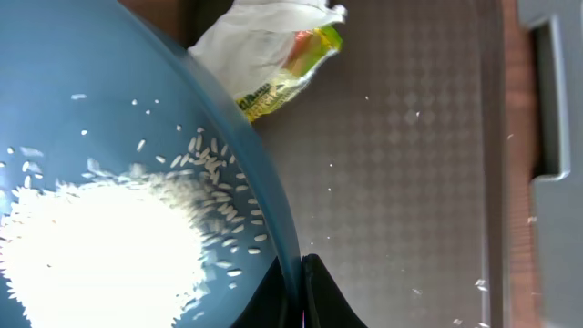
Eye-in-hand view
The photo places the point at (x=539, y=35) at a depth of 28.9 cm.
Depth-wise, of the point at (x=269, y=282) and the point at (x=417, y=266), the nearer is the point at (x=269, y=282).
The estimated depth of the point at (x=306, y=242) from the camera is 27.9 cm.
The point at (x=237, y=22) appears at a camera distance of 24.2 cm.
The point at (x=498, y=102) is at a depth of 29.3 cm.
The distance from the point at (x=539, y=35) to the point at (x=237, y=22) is 29.3 cm.
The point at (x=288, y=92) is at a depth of 26.3 cm.
